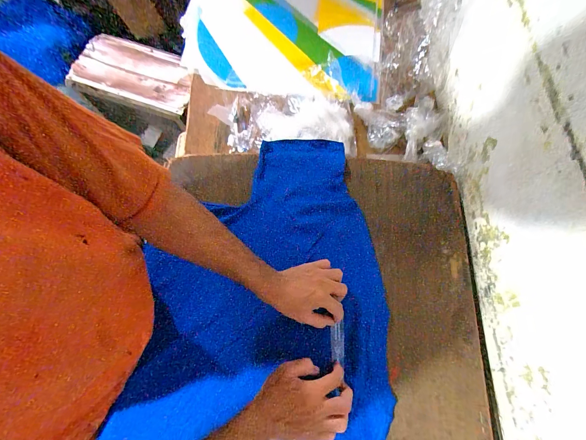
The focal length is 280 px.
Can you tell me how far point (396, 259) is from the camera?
1.789 ft

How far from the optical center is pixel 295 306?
0.442m

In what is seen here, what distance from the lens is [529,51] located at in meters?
0.419

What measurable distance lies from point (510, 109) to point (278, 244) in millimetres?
450

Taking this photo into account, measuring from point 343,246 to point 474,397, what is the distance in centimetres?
32.3

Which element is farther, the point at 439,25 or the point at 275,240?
the point at 439,25

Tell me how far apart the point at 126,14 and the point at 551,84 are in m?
1.649

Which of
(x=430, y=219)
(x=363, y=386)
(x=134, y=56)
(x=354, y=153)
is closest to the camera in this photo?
(x=363, y=386)

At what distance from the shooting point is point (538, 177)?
1.291 feet

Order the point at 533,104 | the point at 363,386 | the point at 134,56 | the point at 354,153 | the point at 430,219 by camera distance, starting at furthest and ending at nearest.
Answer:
1. the point at 134,56
2. the point at 354,153
3. the point at 430,219
4. the point at 363,386
5. the point at 533,104

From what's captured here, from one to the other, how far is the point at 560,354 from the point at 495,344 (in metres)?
0.130

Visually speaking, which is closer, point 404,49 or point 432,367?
point 432,367

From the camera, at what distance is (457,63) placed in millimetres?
610

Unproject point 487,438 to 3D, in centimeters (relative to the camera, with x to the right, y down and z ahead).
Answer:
(31.0, 34.6, 43.7)

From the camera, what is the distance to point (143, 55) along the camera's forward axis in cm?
105.1

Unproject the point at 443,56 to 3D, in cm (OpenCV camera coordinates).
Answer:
(34.5, -37.3, 64.2)

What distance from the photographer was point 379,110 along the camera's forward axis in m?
0.659

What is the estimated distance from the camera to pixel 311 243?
1.797 feet

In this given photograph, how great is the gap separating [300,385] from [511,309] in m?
0.359

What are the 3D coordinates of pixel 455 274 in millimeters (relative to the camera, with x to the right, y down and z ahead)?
(309, 103, 526)

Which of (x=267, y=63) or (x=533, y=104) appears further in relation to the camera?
(x=267, y=63)

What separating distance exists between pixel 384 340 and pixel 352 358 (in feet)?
0.221

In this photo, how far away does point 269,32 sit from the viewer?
75.1 centimetres
